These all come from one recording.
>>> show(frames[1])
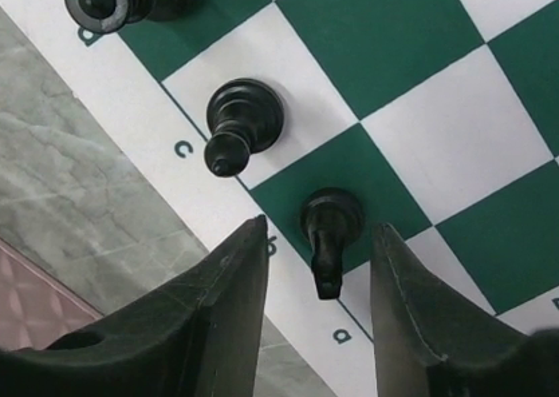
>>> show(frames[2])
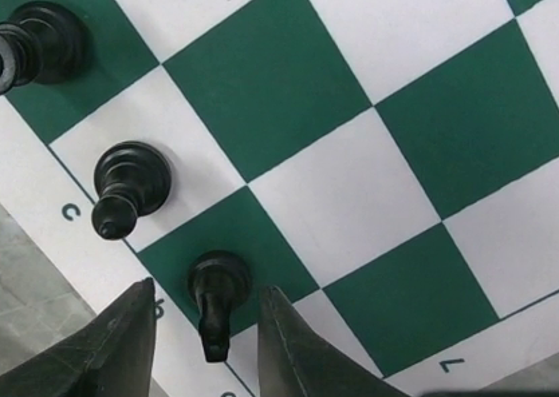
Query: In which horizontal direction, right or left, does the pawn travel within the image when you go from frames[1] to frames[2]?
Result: Left.
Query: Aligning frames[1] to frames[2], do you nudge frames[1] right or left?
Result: Left.
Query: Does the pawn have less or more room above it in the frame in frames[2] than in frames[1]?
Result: More.
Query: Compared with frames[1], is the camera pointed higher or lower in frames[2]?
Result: Higher.
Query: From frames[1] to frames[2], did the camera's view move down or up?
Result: Up.
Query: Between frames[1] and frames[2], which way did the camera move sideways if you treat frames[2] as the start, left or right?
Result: Left.
